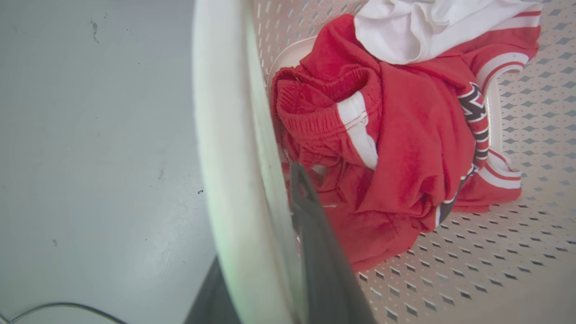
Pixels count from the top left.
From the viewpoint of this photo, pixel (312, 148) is 6.3 inches away.
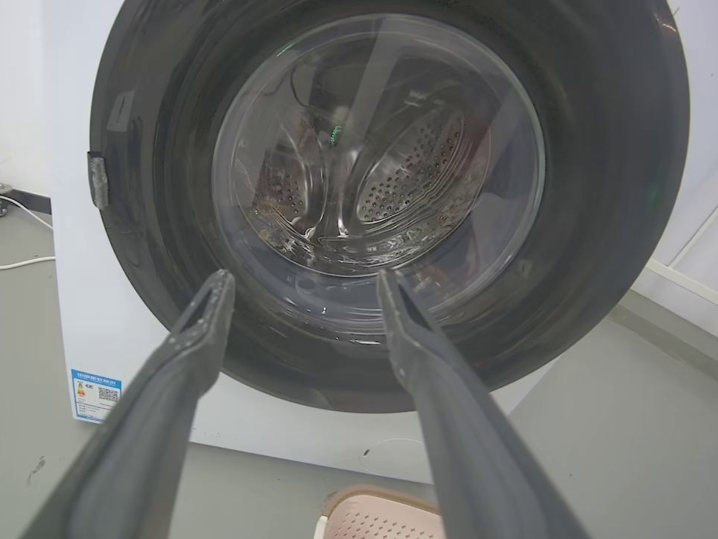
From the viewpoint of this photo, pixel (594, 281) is 14.2 inches away.
